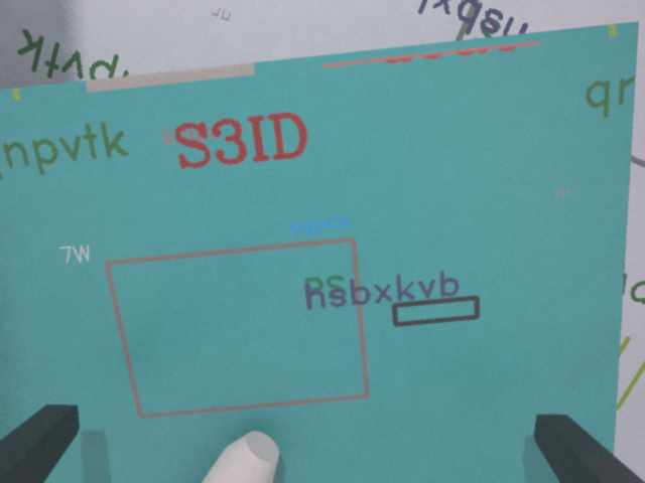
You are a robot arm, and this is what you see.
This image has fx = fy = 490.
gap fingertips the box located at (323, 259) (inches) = 1.5
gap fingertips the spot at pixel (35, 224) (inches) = 3.1
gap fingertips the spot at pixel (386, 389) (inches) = 0.9
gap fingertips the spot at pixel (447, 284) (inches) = 1.8
